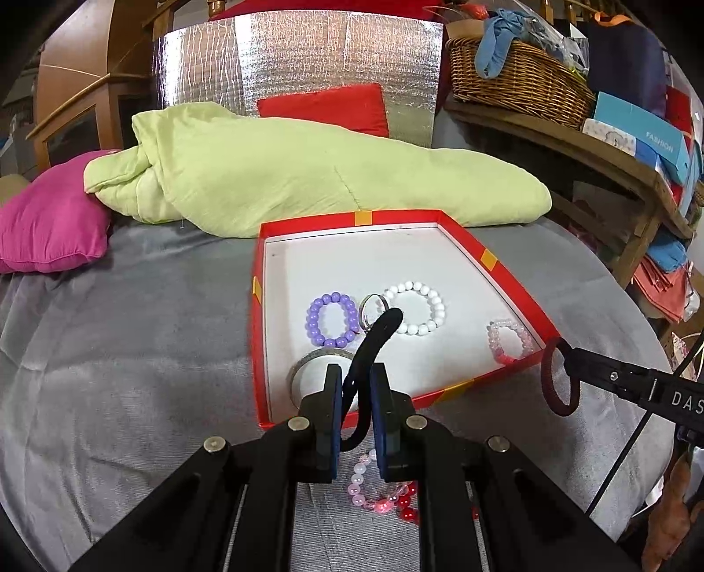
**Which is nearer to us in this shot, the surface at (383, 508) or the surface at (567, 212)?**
surface at (383, 508)

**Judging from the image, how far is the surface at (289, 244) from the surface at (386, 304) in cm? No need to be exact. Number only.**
16

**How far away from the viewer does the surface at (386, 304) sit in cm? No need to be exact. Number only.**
26

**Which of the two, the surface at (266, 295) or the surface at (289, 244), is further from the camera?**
surface at (289, 244)

